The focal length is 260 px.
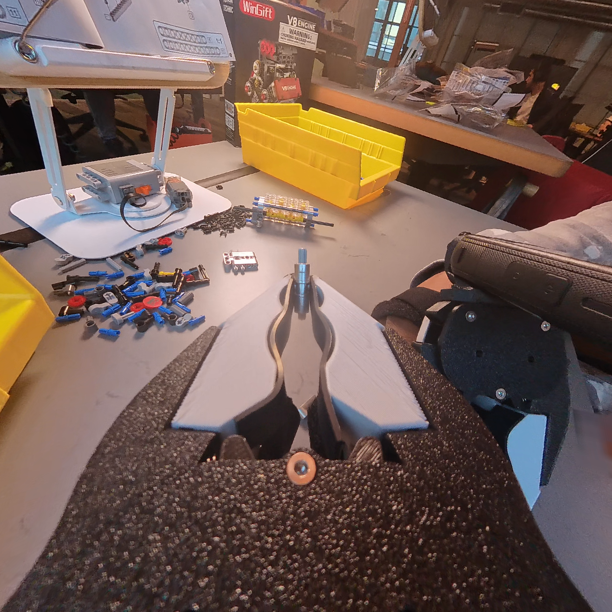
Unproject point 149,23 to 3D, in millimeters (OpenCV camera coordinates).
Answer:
(-152, -274, 249)

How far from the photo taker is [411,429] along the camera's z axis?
0.209ft

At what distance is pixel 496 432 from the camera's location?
0.143 meters

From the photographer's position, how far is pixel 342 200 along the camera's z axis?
1.548ft

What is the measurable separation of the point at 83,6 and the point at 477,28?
24.921ft

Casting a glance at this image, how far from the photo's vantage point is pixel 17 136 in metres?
1.344

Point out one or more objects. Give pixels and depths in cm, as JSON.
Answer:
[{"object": "small steel pin", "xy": [302, 276], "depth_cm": 12.5}, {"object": "grey table", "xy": [381, 238], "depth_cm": 43.2}, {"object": "white stand", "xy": [109, 218], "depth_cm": 32.4}, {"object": "small white block", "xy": [240, 260], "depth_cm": 31.1}, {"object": "yellow bin", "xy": [317, 152], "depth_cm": 44.4}]

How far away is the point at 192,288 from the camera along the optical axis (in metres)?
0.274

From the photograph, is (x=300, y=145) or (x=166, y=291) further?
(x=300, y=145)

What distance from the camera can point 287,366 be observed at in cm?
23.0

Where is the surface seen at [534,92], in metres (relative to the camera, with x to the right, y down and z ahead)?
(2.090, -1.953, 2.346)

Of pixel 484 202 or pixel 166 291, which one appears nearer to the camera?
pixel 166 291

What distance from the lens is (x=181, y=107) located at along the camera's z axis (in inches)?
67.72

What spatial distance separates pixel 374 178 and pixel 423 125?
246 mm

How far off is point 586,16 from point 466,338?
7.934 m

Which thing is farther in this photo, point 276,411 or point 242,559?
point 276,411

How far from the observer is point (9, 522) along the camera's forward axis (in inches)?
5.26

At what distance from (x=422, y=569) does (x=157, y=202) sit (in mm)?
432
